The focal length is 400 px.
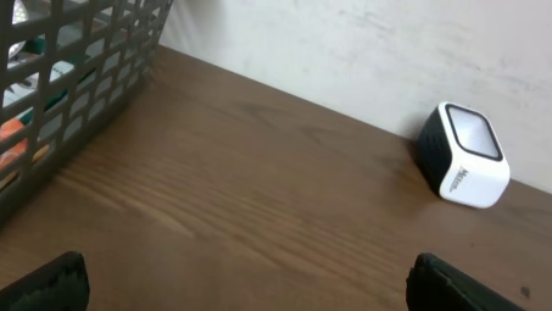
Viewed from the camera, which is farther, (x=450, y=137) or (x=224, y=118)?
(x=450, y=137)

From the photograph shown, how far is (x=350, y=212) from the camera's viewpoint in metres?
0.427

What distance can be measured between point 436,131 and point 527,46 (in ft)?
0.570

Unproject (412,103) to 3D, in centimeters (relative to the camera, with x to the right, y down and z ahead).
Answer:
(20.6, -8.0, 61.6)

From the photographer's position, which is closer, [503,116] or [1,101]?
[1,101]

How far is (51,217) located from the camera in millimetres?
281

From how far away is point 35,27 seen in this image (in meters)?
0.184

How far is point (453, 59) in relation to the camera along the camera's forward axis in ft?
1.889

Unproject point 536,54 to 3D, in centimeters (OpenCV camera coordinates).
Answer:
(35.8, -14.0, 56.3)

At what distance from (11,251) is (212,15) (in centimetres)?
43.0

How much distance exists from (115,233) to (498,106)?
565 millimetres

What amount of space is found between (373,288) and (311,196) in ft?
0.362

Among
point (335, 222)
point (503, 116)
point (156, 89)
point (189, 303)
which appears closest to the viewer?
point (189, 303)

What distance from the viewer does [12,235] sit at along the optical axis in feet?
0.846

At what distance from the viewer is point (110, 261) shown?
0.894ft

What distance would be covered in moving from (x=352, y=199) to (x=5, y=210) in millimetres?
329

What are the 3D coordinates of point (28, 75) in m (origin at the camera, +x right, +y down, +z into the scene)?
(-0.133, -0.043, 0.201)

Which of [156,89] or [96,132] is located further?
[156,89]

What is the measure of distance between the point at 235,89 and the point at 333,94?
15.7 centimetres

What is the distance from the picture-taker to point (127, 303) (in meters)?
0.254

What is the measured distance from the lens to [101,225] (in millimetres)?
293

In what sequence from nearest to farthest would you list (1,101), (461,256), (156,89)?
(1,101) → (461,256) → (156,89)

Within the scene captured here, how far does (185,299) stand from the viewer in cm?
27.3
